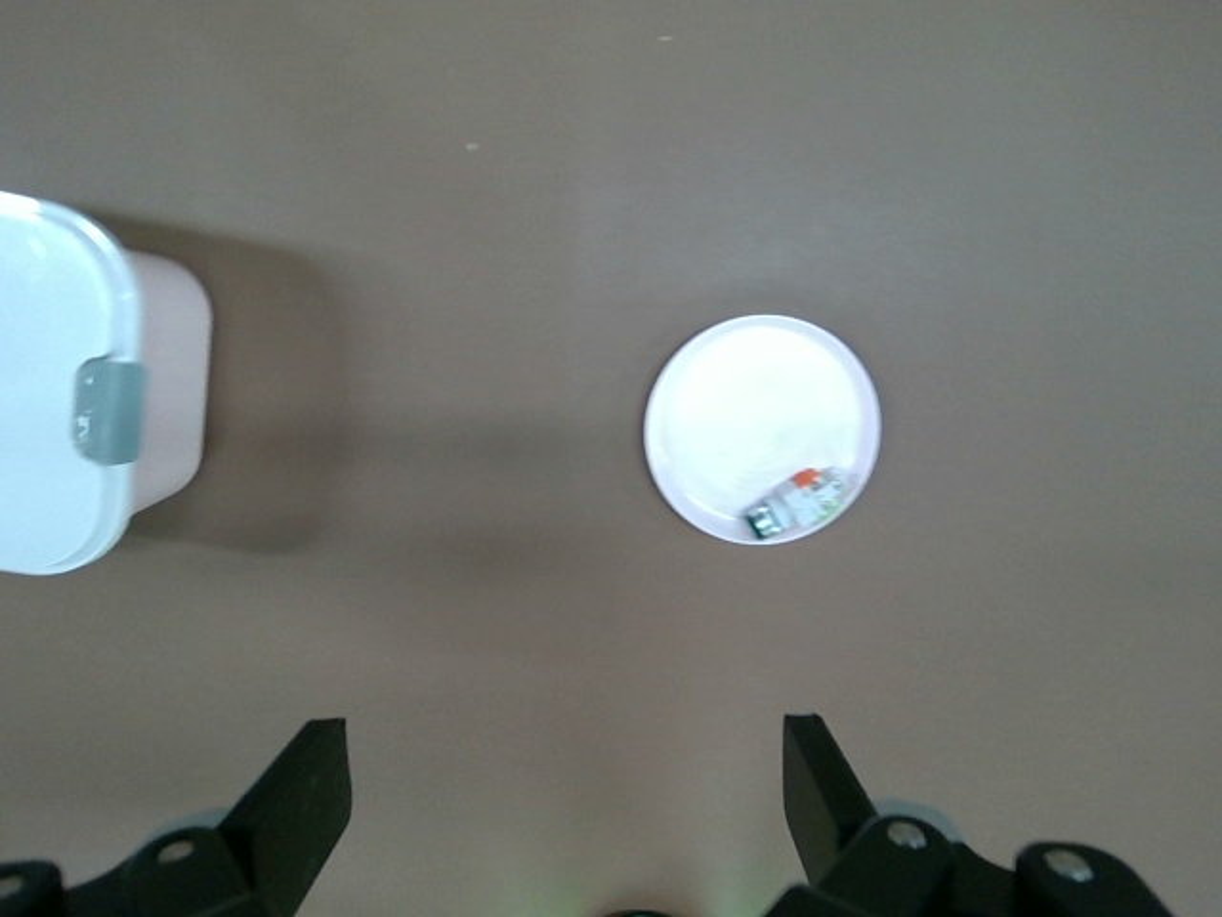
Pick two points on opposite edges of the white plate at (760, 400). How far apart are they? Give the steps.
Physical size ≈ 18.8 cm
Edges: (644, 429), (879, 429)
Apparent size = 879 - 644 = 235 px
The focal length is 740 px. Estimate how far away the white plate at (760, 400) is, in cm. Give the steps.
Distance = focal length × physical size / apparent size = 740 × 18.8 / 235 = 59.2 cm
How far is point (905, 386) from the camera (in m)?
0.596
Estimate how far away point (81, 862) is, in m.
0.696
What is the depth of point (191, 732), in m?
0.669
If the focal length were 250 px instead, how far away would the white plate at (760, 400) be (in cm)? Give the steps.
Distance = focal length × physical size / apparent size = 250 × 18.8 / 235 = 20.0 cm
